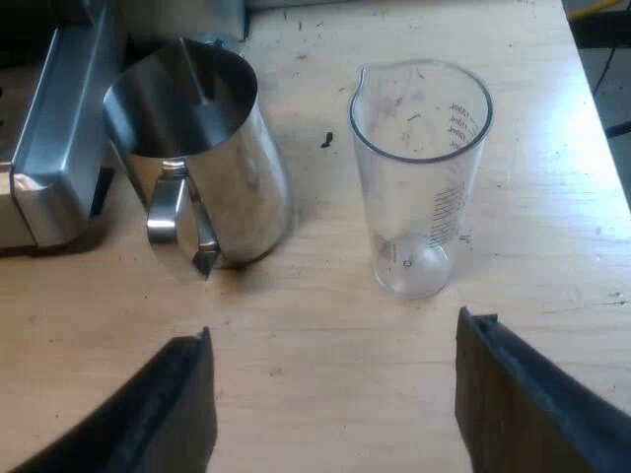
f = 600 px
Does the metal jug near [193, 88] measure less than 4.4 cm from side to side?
Nope.
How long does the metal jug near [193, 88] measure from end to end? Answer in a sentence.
Based on the photo, the length of the metal jug near [193, 88] is estimated at 11.6 cm.
